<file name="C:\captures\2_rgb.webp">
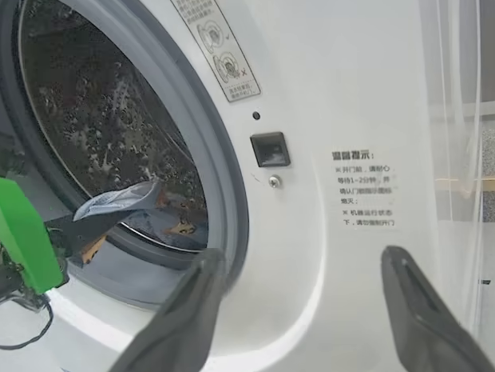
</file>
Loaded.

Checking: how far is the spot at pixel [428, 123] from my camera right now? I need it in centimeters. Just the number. 17.5
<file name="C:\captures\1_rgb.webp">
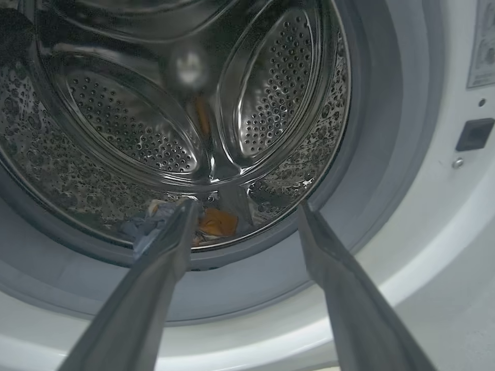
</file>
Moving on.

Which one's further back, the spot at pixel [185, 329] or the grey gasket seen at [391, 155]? spot at pixel [185, 329]
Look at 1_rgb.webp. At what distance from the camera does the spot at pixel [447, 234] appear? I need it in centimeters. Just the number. 18.9
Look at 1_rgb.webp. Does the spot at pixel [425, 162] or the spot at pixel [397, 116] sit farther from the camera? spot at pixel [425, 162]
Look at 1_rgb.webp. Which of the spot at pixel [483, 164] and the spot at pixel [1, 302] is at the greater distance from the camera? spot at pixel [1, 302]
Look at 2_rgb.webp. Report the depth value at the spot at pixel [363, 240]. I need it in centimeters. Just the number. 22.2
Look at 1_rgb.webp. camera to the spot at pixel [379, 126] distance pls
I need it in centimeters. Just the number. 13.6
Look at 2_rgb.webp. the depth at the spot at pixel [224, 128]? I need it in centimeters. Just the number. 26.0
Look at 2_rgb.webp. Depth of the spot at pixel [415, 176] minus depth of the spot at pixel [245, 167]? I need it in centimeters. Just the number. -7.5
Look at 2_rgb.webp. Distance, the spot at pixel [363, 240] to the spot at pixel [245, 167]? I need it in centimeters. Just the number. 9.2
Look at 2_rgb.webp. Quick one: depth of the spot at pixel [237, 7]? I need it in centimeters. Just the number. 20.8
